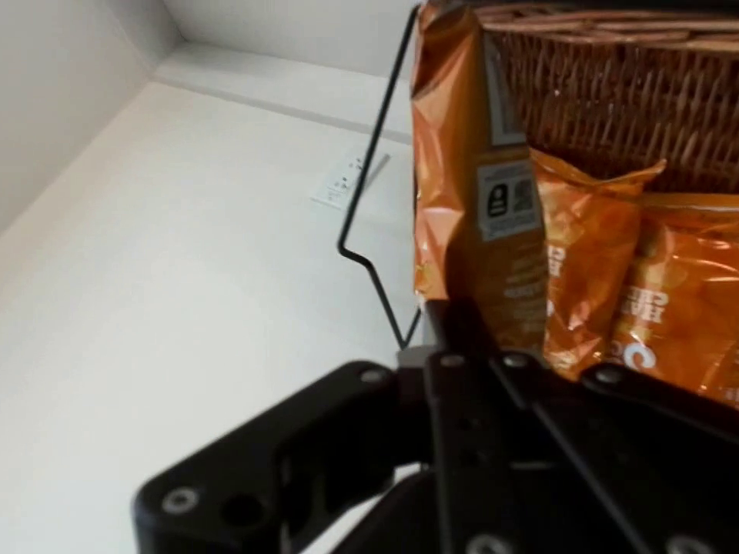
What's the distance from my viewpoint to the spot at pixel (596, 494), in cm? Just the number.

8.3

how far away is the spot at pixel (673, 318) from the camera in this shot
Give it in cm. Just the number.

32.9

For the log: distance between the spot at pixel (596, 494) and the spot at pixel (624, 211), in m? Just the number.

0.270

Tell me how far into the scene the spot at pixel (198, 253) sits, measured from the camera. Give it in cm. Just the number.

78.8

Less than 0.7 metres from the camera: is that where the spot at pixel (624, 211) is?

yes

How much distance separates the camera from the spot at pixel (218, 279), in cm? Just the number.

75.6

